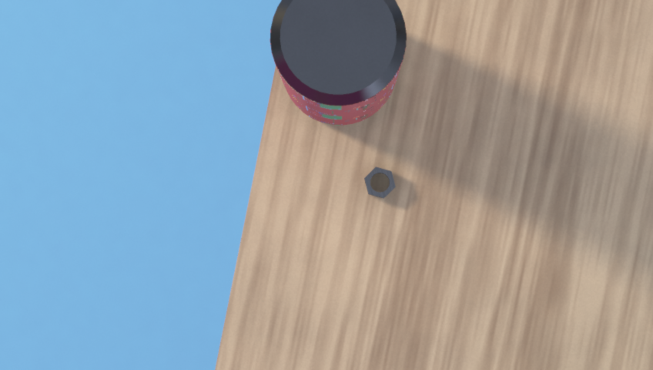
<question>In this picture, how far from the camera is the point at (291, 51)? Round it.</question>
<answer>about 0.70 metres</answer>
<question>Would you say the nut at pixel (390, 180) sits under 2 metres away from the camera? Write 1 for yes and 0 for no.</question>
<answer>1</answer>
<question>Given 0.3 metres, is the point at (279, 11) nearer the camera than that? Write 1 for yes and 0 for no.</question>
<answer>0</answer>
<question>Find the depth of the can at pixel (338, 55). Round it.</question>
<answer>about 0.70 metres</answer>
<question>What is the depth value of the point at (473, 41)? Round it.</question>
<answer>about 0.84 metres</answer>
<question>From where this photo was taken, how far away is the point at (391, 28)? Round it.</question>
<answer>about 0.70 metres</answer>
<question>What's the depth of the point at (461, 364) in this frame? Round it.</question>
<answer>about 0.83 metres</answer>
<question>Could you estimate how far the point at (359, 117) is from the camera? Round it.</question>
<answer>about 0.80 metres</answer>
